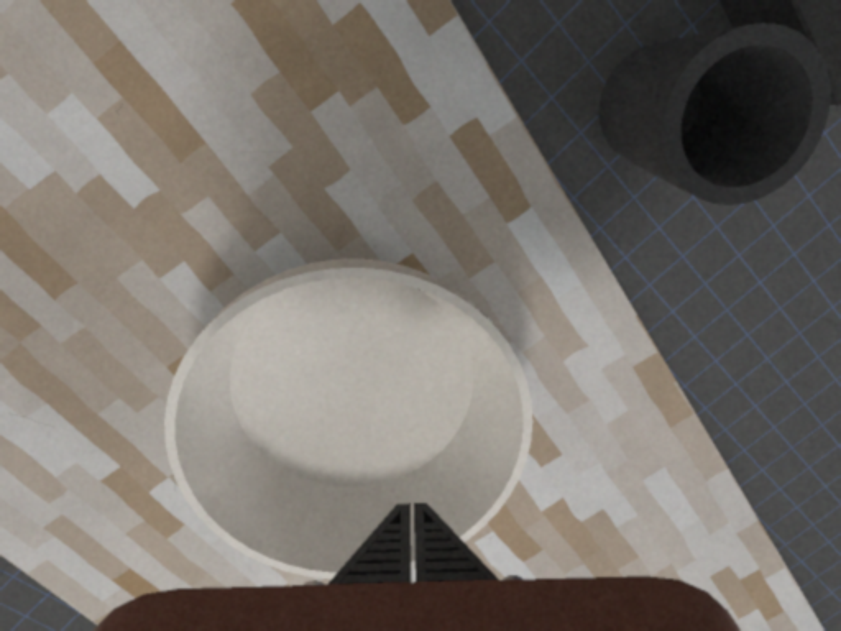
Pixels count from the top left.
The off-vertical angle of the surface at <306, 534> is 14°.
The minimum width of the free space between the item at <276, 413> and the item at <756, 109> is 5.9 centimetres.
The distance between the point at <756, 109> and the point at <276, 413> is 17.5 centimetres.
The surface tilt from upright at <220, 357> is 24°.
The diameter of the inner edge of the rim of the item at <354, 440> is 10.3 centimetres.
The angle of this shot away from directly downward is 23°.
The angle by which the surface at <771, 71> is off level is 87°.
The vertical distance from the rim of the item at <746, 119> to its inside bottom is 4.7 centimetres.
